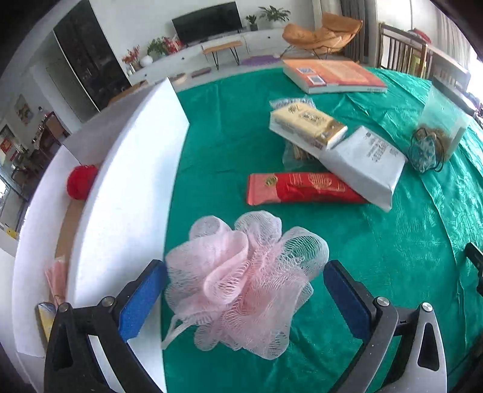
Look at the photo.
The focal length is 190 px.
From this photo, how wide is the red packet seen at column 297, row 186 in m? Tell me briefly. 0.026m, roughly.
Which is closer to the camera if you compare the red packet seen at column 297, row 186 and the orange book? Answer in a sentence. The red packet is nearer.
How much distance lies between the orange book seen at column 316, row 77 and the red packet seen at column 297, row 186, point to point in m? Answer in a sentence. It's about 0.269m.
